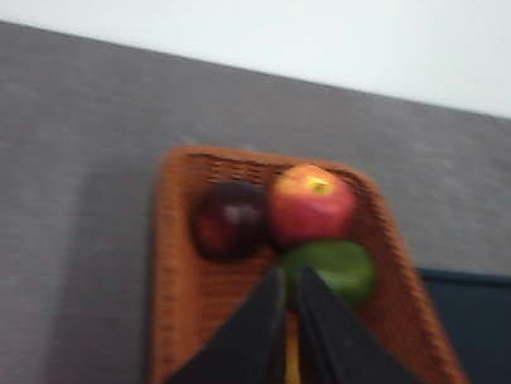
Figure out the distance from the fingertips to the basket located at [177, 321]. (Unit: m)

~0.242 meters

